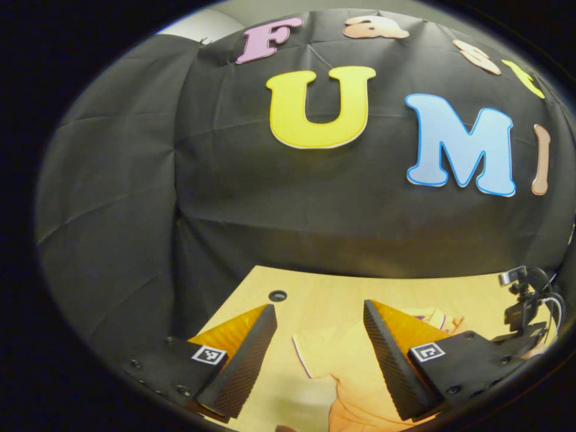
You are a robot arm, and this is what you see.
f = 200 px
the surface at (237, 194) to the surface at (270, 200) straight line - 13.0 centimetres.
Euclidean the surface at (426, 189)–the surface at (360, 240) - 28.7 centimetres.
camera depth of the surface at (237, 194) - 68.1 centimetres.
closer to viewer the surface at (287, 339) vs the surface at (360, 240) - The surface at (287, 339).
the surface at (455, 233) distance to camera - 46.0 centimetres.
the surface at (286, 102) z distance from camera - 55.8 centimetres.
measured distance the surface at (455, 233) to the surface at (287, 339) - 64.6 centimetres.
